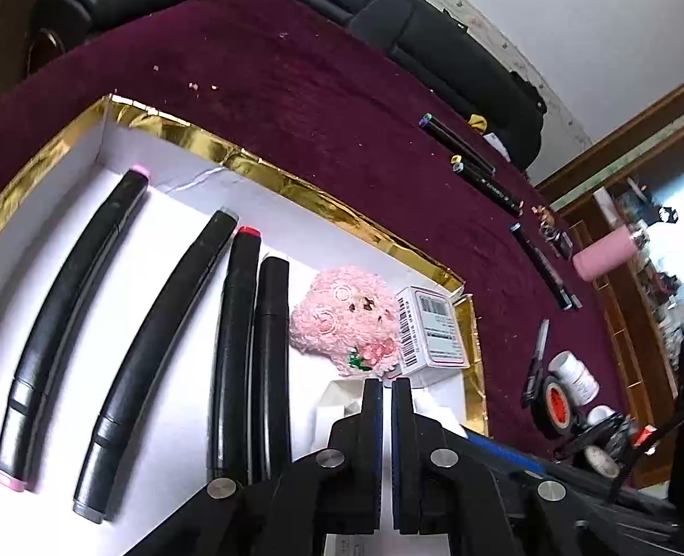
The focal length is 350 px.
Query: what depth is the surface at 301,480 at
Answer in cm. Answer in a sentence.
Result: The surface at 301,480 lies at roughly 6.8 centimetres from the camera.
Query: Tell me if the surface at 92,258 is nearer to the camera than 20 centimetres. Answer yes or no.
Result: yes
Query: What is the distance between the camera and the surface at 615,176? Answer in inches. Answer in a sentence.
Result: The distance between the lens and the surface at 615,176 is 44.8 inches.
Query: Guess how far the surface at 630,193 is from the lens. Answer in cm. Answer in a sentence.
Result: Along the camera's viewing axis, the surface at 630,193 is 99.5 centimetres out.
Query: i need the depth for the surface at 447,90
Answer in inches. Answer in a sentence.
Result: The surface at 447,90 sits 48.4 inches from the camera.
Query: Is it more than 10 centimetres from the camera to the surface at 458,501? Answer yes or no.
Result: no
